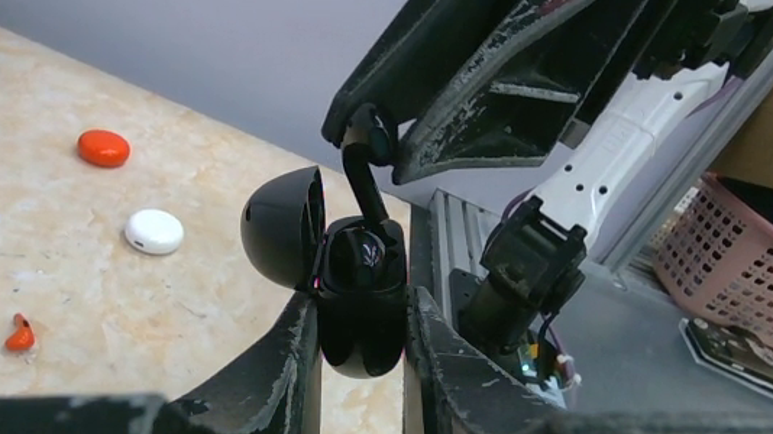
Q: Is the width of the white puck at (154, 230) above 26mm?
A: Yes
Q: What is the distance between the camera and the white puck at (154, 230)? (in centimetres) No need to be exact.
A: 49cm
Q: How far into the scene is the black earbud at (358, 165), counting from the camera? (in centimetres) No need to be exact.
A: 13cm
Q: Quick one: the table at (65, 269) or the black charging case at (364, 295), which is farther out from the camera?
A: The table
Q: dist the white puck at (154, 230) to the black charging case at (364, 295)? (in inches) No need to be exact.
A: 16in
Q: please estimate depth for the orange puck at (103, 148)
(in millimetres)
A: 557mm
